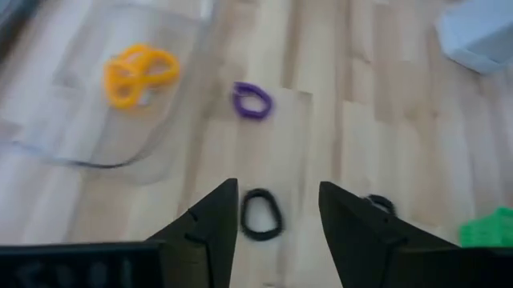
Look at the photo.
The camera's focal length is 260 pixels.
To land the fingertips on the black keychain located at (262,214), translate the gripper 0.7cm to the left, 11.7cm down and 15.2cm forward.
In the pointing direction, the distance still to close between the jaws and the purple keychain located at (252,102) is 24.6cm.
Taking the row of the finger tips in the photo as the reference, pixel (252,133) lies above it.
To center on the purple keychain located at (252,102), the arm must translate left.
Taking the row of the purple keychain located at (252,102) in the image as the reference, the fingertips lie below it.
